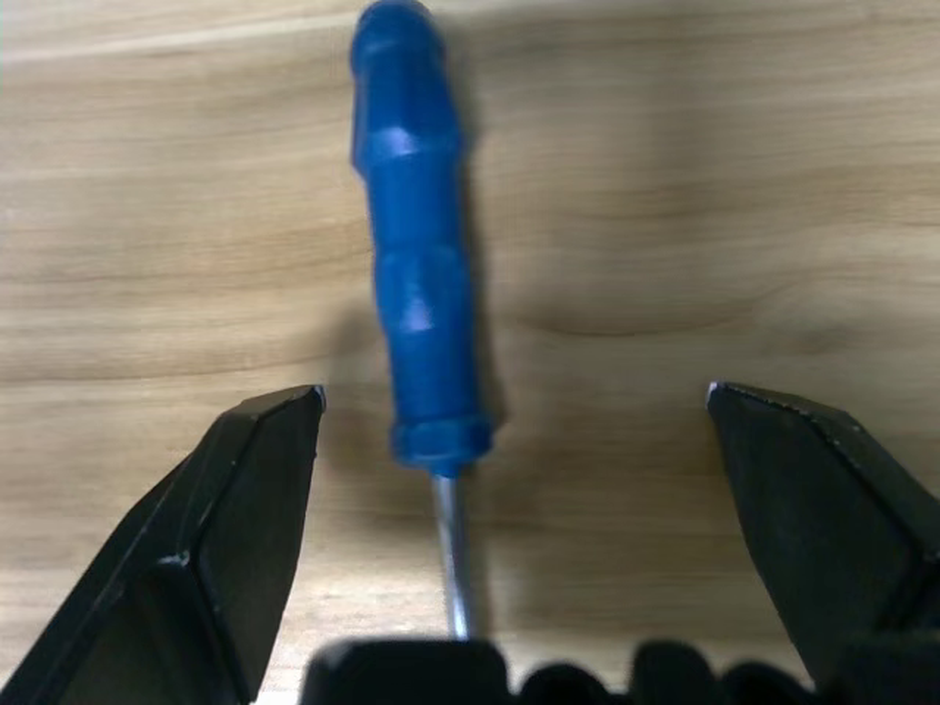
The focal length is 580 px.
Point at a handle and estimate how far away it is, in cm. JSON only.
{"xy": [419, 281], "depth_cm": 10.4}
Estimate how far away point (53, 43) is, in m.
0.140
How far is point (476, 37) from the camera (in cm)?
12.5
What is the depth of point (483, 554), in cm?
10.9
